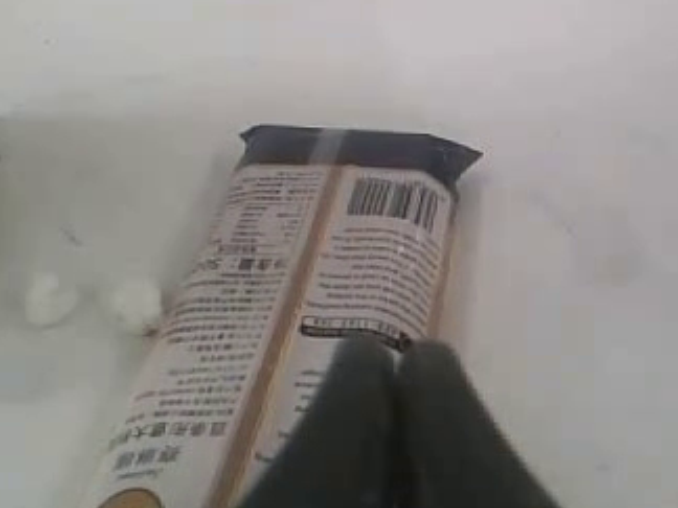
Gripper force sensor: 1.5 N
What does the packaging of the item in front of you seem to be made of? Thin, shiny plastic film
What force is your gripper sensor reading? My gripper force sensor reads 1.5 N.
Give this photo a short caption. Printed food packet lying on a white surface
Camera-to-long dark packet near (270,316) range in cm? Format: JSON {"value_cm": 33.0}
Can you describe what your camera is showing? A long packet covered in printed text, with a barcode near its dark far end, lies on a white surface beside two small white lumps, with dark gripper fingers reaching in from the bottom.
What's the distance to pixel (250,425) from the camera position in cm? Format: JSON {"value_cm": 29.8}
